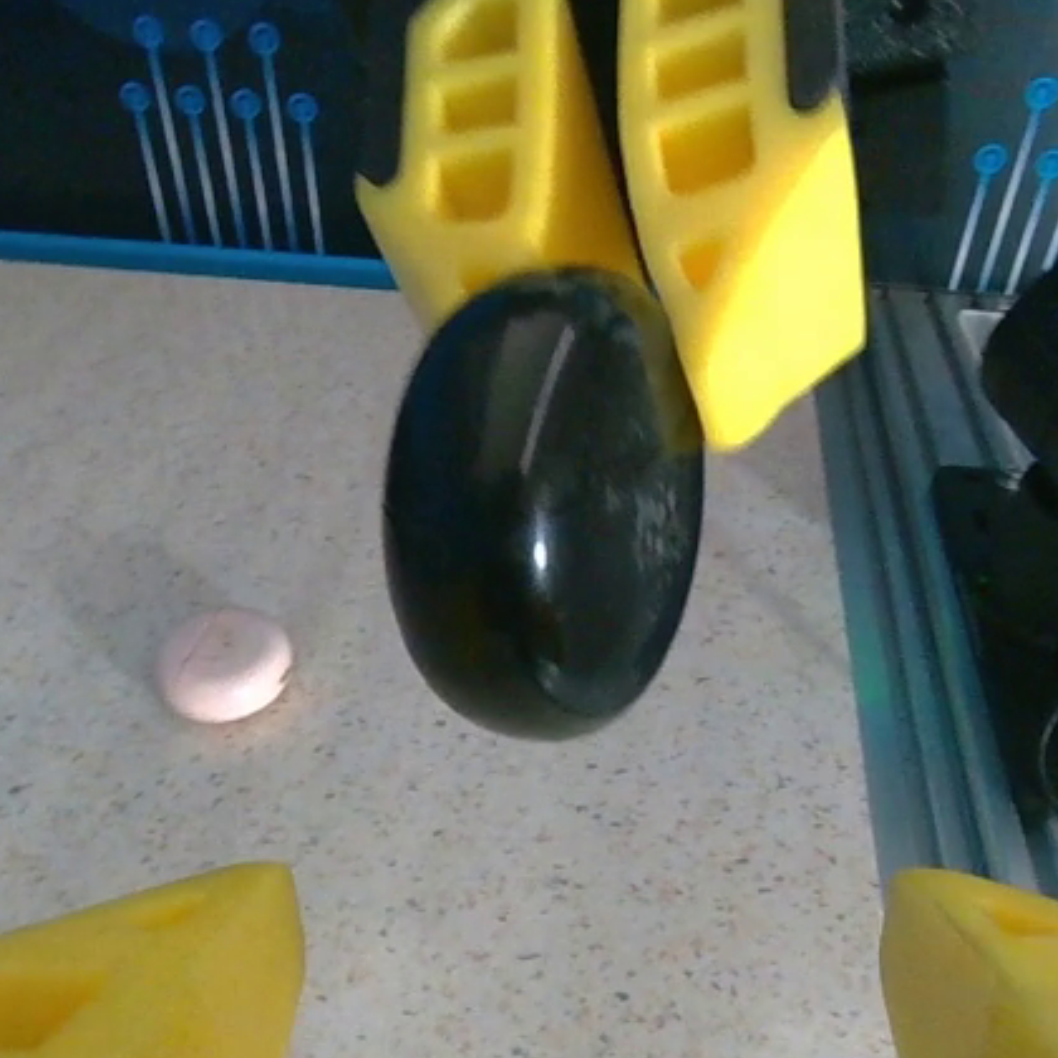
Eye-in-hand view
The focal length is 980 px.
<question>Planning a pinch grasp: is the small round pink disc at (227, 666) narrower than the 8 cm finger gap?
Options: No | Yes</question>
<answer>Yes</answer>
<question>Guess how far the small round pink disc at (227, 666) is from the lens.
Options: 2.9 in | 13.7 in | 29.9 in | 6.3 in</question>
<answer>13.7 in</answer>
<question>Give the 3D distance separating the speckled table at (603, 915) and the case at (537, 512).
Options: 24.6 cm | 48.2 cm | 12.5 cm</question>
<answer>24.6 cm</answer>
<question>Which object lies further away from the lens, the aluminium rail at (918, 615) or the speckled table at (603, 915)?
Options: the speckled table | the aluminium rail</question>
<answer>the aluminium rail</answer>
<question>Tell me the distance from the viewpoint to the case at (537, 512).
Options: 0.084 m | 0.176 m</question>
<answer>0.084 m</answer>
